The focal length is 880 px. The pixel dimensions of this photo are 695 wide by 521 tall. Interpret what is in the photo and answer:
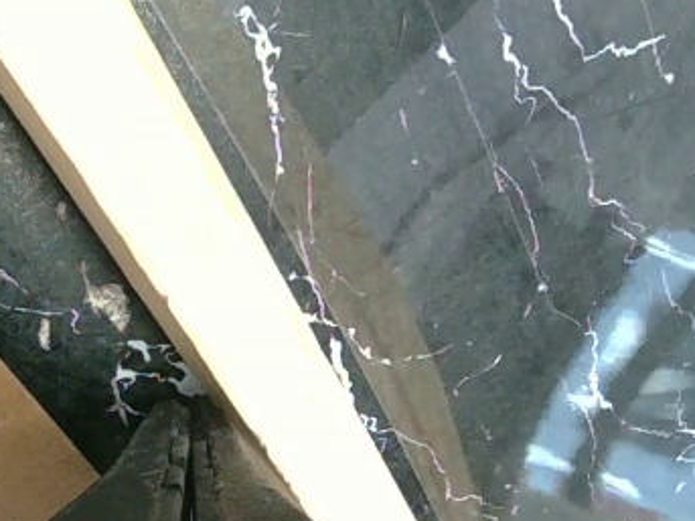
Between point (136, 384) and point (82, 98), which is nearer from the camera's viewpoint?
point (82, 98)

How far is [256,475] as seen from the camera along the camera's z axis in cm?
10.6

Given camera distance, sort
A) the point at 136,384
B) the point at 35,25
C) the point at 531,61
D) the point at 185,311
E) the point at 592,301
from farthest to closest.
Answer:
the point at 592,301
the point at 531,61
the point at 136,384
the point at 185,311
the point at 35,25

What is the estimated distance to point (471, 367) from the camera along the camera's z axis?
0.19m

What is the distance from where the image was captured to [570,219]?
0.613ft

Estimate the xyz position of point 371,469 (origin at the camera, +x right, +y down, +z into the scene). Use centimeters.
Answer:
(0.4, 3.6, 15.2)

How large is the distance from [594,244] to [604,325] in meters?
0.02

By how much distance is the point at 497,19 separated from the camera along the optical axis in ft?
0.52

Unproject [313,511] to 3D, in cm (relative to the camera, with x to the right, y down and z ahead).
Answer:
(-0.6, 4.2, 14.5)

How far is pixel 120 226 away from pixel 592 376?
137 mm

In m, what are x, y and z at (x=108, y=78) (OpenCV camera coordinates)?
(-0.028, -0.022, 0.102)

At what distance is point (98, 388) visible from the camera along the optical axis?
5.33 inches

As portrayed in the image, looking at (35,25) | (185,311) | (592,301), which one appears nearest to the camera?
(35,25)

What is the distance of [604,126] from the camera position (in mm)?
183

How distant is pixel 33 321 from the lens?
0.410 feet

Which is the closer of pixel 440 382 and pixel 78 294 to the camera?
pixel 78 294

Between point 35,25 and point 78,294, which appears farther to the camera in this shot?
point 78,294

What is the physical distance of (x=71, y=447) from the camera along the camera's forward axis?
0.13 meters

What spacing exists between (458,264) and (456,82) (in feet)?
0.12

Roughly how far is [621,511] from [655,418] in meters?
0.03

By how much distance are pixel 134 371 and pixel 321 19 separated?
6.2 cm

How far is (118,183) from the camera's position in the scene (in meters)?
0.11

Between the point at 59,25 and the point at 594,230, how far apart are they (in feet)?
0.42
